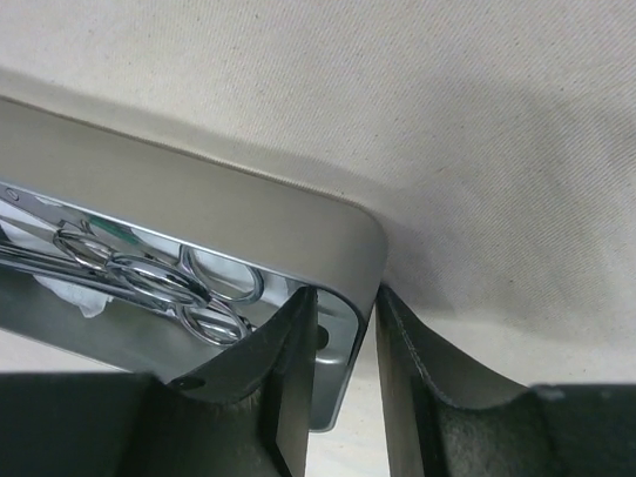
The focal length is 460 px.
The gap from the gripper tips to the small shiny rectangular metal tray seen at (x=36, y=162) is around 94 mm.
